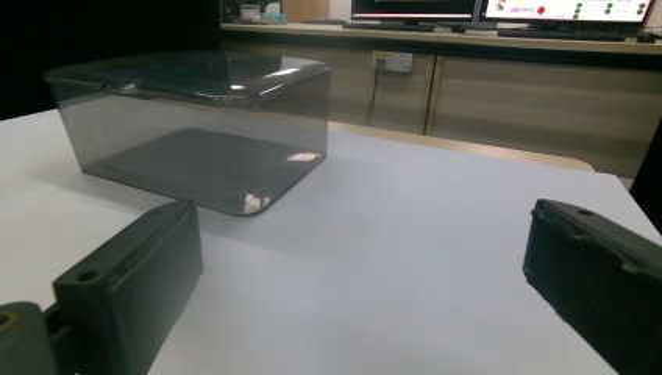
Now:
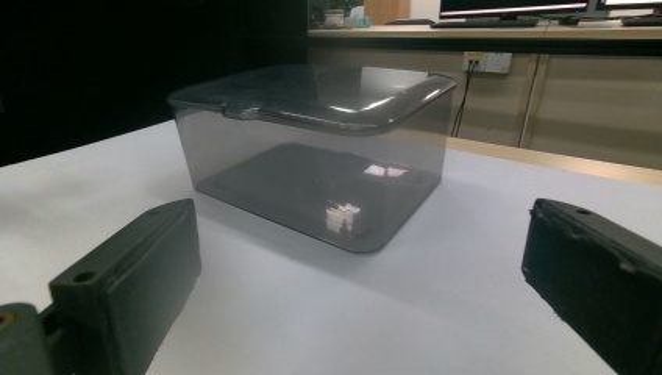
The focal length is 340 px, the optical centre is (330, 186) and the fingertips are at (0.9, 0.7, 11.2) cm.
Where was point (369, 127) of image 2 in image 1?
[240, 98]
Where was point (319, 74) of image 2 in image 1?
[207, 57]
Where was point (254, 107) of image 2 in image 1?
[134, 84]
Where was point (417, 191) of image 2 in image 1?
[301, 164]
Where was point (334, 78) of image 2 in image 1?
[220, 61]
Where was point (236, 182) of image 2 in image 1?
[128, 163]
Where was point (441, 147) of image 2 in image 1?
[323, 127]
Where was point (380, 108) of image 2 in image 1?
[253, 84]
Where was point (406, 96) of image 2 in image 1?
[281, 74]
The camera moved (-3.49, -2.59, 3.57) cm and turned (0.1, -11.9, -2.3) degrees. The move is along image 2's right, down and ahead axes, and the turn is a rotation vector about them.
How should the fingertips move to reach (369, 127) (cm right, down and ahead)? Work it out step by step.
Match in image 1: (240, 98)
Lens distortion: small
Corrected for the turn = (240, 98) rotated by (-0.1, 11.9, 2.3) degrees = (316, 99)
Parallax in x = 316 − 369 = -53 px
Pixels from centre = 316 − 330 = -14 px
Depth = (focal length × move right − pixels from centre × move ahead) / parallax = (340 × (-3.49) − (-14) × 3.57) / (-53) = (-1186.6 − (-49.98)) / (-53) = -1136.62 / (-53) = 21.4 cm
Right of the camera = (x − centre x) × depth / focal length = (369 − 330) × 21.4 / 340 = 2.5 cm
Down from the camera = (y − centre y) × depth / focal length = (127 − 186) × 21.4 / 340 = -3.7 cm
From the fingertips = (right, down, depth) − fingertips = (2.5, -3.7, 21.4) − (0.9, 0.7, 11.2) = (1.6, -4.4, 10.2) cm
Between the fingers? no
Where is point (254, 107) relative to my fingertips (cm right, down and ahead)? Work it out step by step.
Match in image 1: (134, 84)
Lens distortion: small
Corrected for the turn = (134, 84) rotated by (-0.1, 11.9, 2.3) degrees = (223, 88)
Parallax in x = 223 − 254 = -31 px
Pixels from centre = 223 − 330 = -107 px
Depth = (focal length × move right − pixels from centre × move ahead) / parallax = (340 × (-3.49) − (-107) × 3.57) / (-31) = (-1186.6 − (-381.99)) / (-31) = -804.61 / (-31) = 26.0 cm
Right of the camera = (x − centre x) × depth / focal length = (254 − 330) × 26.0 / 340 = -5.8 cm
Down from the camera = (y − centre y) × depth / focal length = (107 − 186) × 26.0 / 340 = -6.0 cm
From the fingertips = (right, down, depth) − fingertips = (-5.8, -6.0, 26.0) − (0.9, 0.7, 11.2) = (-6.7, -6.7, 14.8) cm
Between the fingers? no
